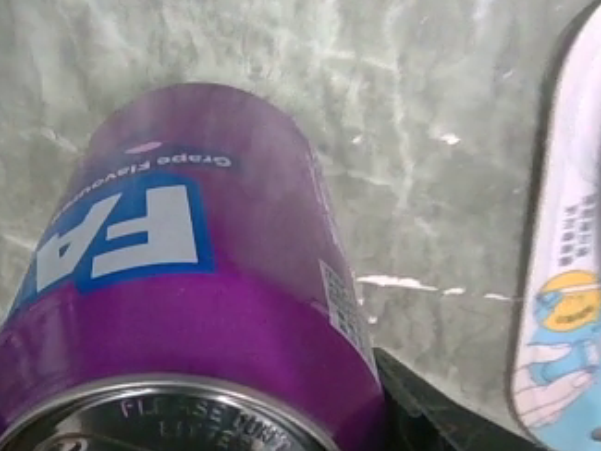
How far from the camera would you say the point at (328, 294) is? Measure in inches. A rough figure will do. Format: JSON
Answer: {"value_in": 5}
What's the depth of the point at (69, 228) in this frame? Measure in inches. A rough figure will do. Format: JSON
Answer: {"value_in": 5}
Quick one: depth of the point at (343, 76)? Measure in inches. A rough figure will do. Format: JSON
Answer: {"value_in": 8}
